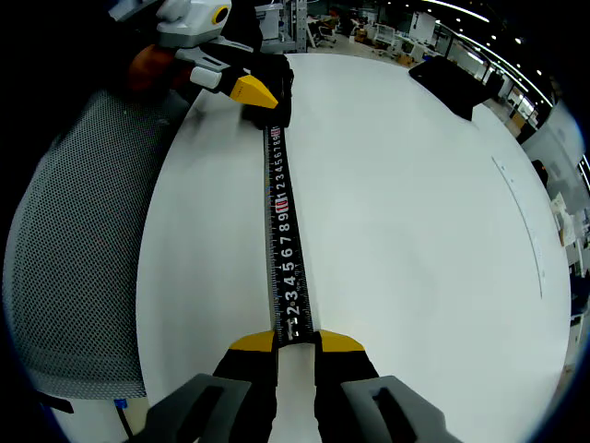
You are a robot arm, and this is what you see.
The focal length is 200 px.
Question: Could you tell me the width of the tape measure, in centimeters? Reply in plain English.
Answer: Looks like 2.4 cm.

